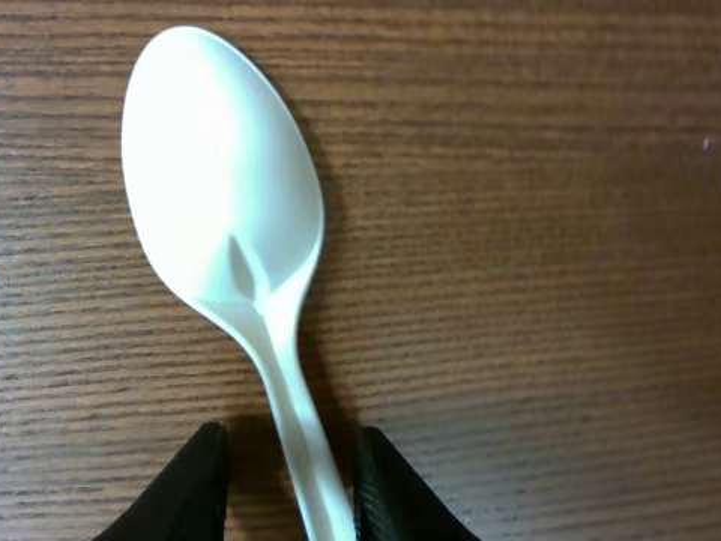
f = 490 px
**Which way should you move, and how far in each direction, so you point directly at the spoon near 223,187?**
The end effector points straight at the spoon near 223,187 after shifting 12 mm left and 48 mm up.

**remaining TCP advance to the spoon near 223,187?**
Along where the gripper points, the separation between its tips and the spoon near 223,187 is 14 mm.

